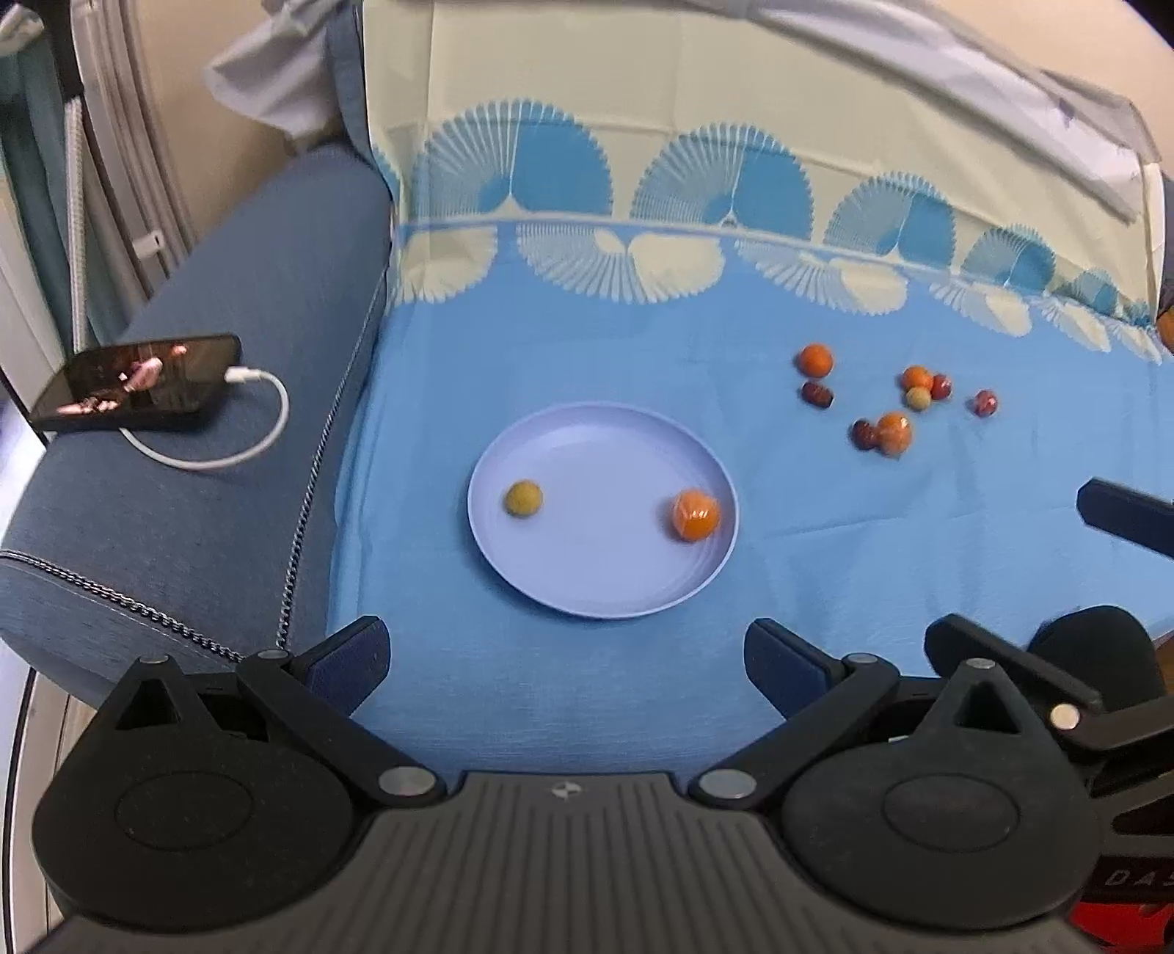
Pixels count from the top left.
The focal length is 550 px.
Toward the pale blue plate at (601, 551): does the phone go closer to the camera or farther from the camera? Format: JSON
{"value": "farther"}
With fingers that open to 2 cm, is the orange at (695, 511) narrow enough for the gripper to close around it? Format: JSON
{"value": false}
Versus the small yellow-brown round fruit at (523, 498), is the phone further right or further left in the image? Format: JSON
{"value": "left"}
